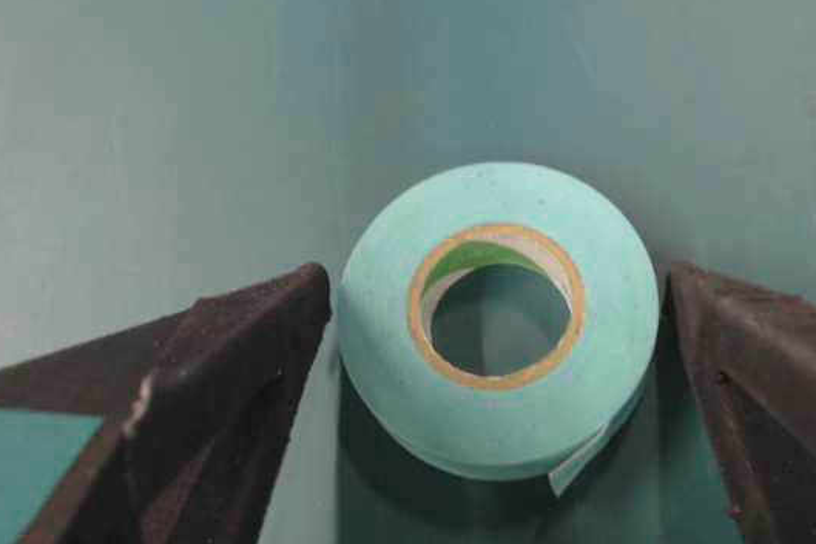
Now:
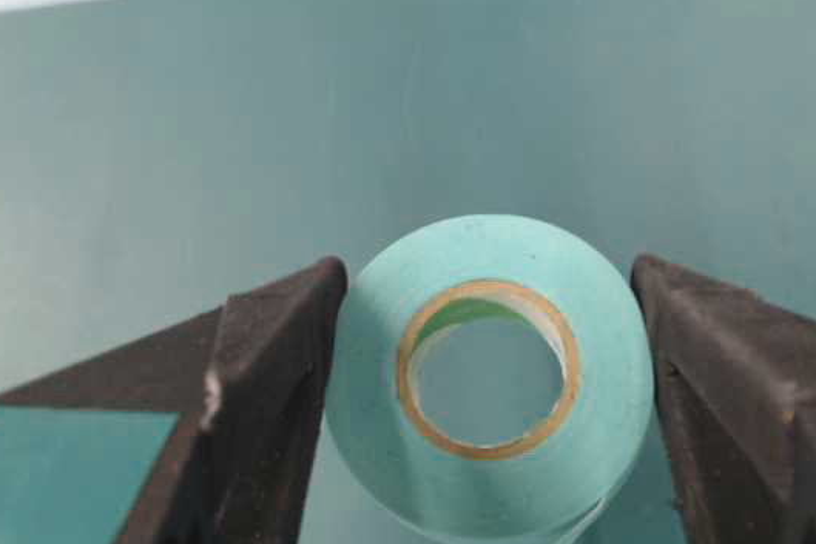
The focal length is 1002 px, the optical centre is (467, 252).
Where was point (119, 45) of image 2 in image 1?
out of view
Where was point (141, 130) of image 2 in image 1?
[68, 4]
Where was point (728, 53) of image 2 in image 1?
out of view
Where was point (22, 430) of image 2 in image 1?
on the gripper
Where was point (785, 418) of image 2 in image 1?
on the gripper
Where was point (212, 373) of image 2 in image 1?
on the gripper
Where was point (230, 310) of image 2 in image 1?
on the gripper
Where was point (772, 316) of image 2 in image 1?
on the gripper
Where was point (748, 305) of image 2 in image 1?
on the gripper
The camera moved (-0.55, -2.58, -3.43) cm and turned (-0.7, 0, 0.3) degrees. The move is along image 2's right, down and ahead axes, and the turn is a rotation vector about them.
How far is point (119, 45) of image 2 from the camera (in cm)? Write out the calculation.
Same point in image 1: out of view, so can't triangulate
Estimated depth ≈ 26.5 cm
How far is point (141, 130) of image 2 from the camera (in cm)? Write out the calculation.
Same point in image 1: (68, 4)
Lens distortion: small
Corrected for the turn = (68, 4) rotated by (0.7, 0, -0.3) degrees = (65, -7)
Disparity in y = -7 - 130 = -137 px
Pixels from centre = -7 - 252 = -259 px
Depth = (focal length * move down - pixels from centre * move ahead) / disparity = (1002 * (-2.58) - (-259) * (-3.43)) / (-137) = (-2585.16 - 888.37) / (-137) = -3473.53 / (-137) = 25.4 cm
